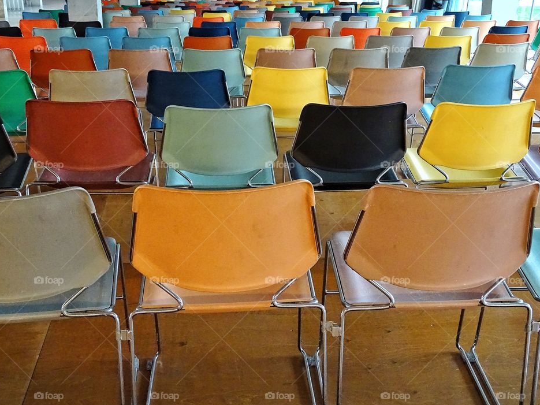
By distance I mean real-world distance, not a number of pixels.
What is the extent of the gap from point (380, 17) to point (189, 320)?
7946 millimetres

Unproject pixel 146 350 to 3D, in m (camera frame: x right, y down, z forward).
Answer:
(-0.59, 0.71, 2.55)

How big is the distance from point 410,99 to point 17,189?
8.87ft

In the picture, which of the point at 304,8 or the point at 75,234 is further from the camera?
the point at 304,8

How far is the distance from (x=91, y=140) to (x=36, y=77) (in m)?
2.44

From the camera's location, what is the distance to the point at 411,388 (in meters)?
2.36

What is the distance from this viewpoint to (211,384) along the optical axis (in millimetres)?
2374

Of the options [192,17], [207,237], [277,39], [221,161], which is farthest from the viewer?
[192,17]

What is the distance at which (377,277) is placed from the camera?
1960 mm

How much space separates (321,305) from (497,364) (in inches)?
42.6

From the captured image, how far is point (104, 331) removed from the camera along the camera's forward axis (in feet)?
8.76

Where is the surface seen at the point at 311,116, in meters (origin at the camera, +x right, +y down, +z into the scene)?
(0.21, -0.45, 2.78)

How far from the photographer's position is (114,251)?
2304mm

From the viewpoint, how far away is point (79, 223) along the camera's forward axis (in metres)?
1.79

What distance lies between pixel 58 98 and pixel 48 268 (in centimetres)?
224

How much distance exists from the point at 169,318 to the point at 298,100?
1.83 meters

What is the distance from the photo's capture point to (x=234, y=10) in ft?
35.0

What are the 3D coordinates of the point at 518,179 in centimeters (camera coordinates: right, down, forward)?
(140, -13, 299)

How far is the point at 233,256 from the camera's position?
72.4 inches

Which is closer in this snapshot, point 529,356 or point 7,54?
point 529,356

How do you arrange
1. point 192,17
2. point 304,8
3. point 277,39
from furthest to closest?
point 304,8, point 192,17, point 277,39

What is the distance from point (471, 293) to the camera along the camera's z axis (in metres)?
2.02

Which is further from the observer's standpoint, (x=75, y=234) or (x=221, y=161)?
(x=221, y=161)
